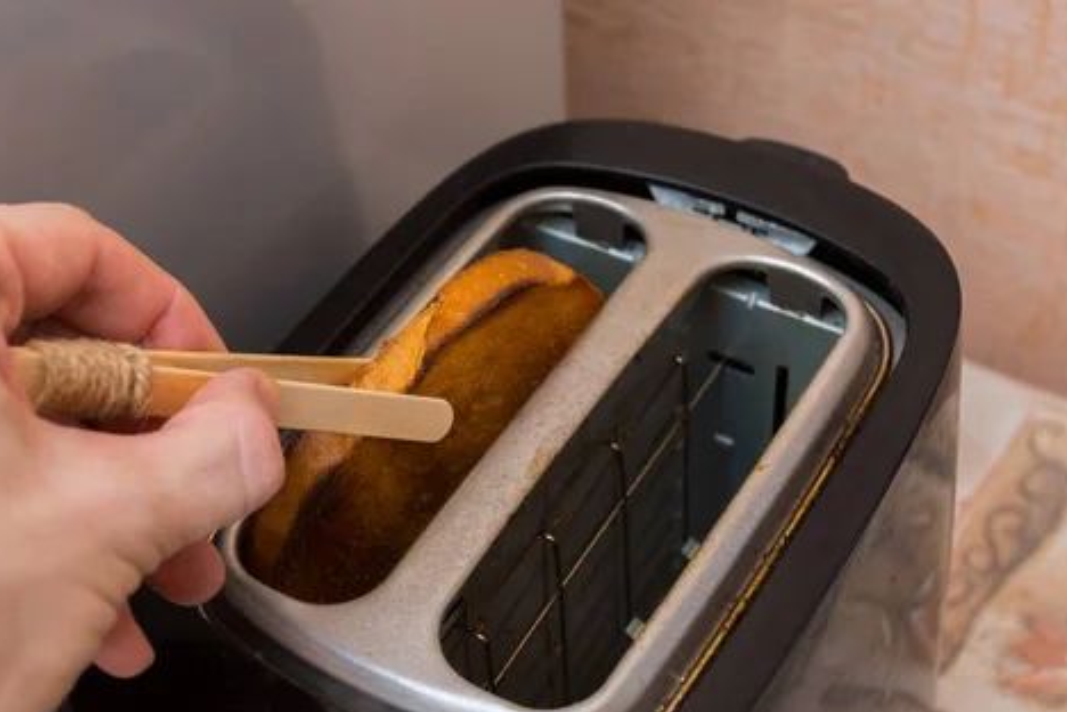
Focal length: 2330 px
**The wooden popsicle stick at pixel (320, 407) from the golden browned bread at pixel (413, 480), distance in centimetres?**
6.1 centimeters

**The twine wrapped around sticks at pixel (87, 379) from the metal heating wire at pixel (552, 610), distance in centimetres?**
16.4 centimeters

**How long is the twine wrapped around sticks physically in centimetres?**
2.4 centimeters

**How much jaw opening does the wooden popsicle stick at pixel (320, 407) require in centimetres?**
0.9 centimeters

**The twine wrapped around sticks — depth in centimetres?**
46.5 centimeters

